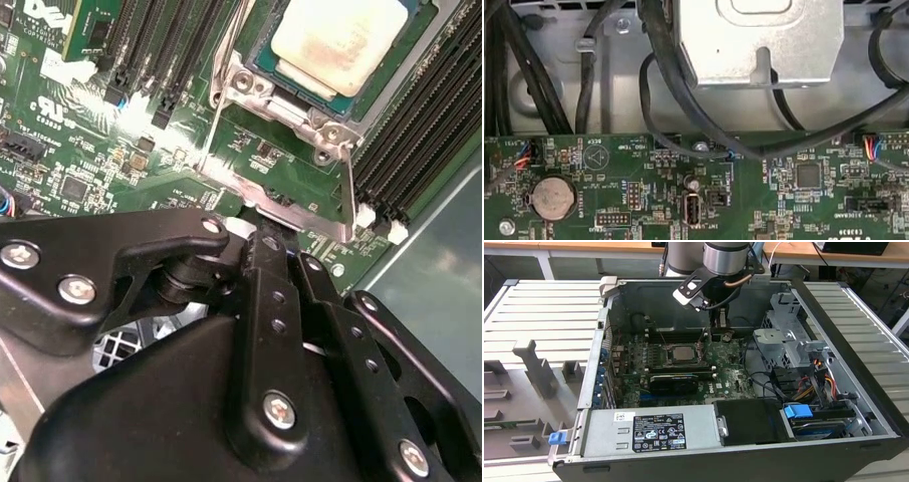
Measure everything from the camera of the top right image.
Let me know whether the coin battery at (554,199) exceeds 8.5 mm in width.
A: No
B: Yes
B

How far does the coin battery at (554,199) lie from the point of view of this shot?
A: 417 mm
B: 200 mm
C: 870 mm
B

